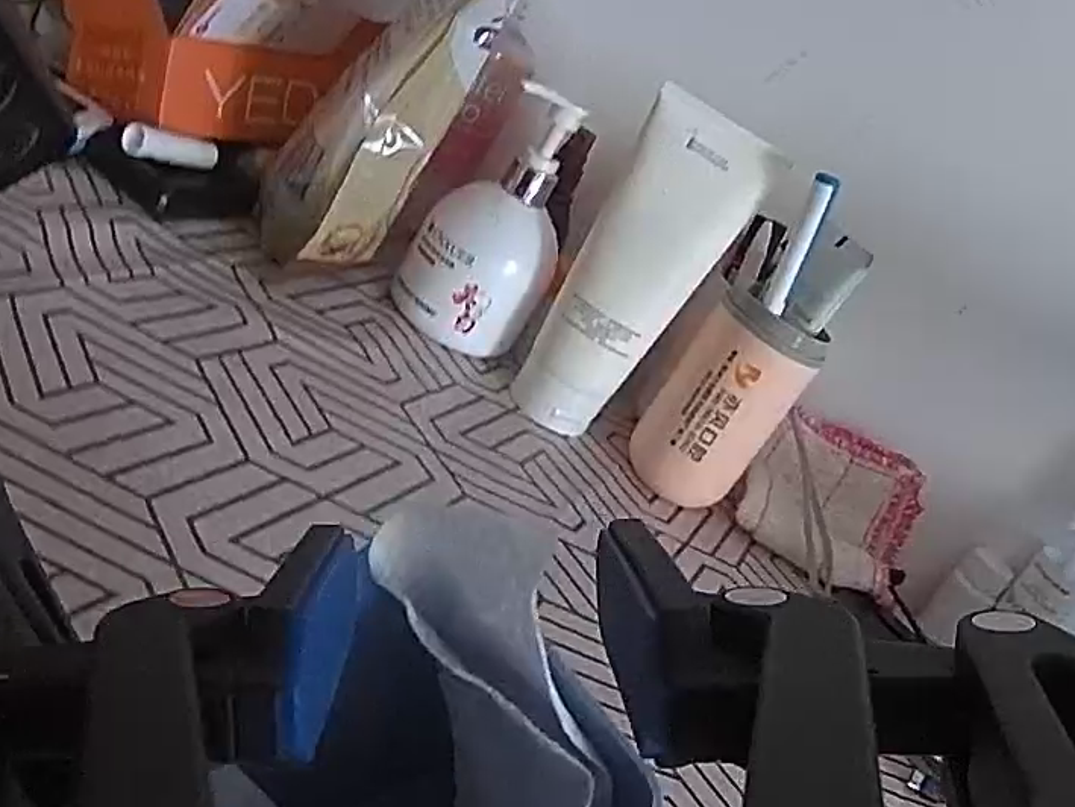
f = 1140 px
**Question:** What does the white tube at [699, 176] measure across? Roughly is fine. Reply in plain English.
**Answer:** Around 6cm, I'd say.

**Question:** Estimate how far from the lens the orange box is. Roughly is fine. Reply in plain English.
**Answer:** That's 60cm.

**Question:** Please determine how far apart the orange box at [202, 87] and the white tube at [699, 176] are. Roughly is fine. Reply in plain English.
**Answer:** That's roughly 27cm.

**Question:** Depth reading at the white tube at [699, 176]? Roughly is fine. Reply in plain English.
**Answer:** It's 55cm away.

